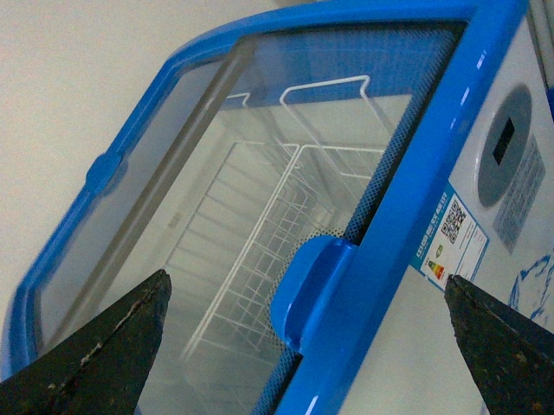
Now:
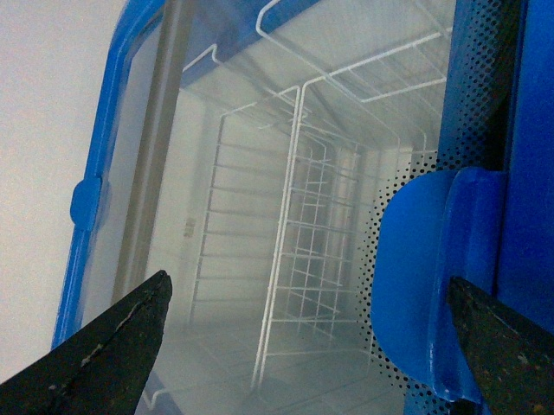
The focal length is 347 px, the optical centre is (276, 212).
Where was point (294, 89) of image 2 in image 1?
[295, 146]
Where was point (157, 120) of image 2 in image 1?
[189, 137]
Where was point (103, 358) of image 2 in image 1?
on the gripper
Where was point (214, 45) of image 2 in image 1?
[247, 93]
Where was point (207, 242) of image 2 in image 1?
[184, 237]
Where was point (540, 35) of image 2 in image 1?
[394, 186]
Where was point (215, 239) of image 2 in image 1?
[192, 237]
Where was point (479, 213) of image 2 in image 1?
[338, 258]
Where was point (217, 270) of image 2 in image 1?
[183, 263]
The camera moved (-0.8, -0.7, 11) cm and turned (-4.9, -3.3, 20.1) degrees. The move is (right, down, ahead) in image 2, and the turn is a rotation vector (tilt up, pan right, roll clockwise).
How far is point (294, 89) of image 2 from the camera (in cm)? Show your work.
Match in image 1: (295, 146)
Lens distortion: small
Corrected for the turn = (295, 146) rotated by (4.9, 3.3, -20.1) degrees = (286, 109)
Parallax in y = 109 - 89 = 20 px
Pixels from centre = 109 - 212 = -103 px
Depth = (focal length · move down - pixels from centre · move ahead) / parallax = (347 · (-0.7) - (-103) · 11) / 20 = (-242.9 - (-1133)) / 20 = 890.1 / 20 = 44.5 cm
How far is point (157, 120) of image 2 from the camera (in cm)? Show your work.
Match in image 1: (189, 137)
Lens distortion: small
Corrected for the turn = (189, 137) rotated by (4.9, 3.3, -20.1) degrees = (183, 139)
Parallax in x = 183 - 157 = 26 px
Pixels from centre = 183 - 276 = -93 px
Depth = (focal length · move right - pixels from centre · move ahead) / parallax = (347 · (-0.8) - (-93) · 11) / 26 = (-277.6 - (-1023)) / 26 = 745.4 / 26 = 28.7 cm
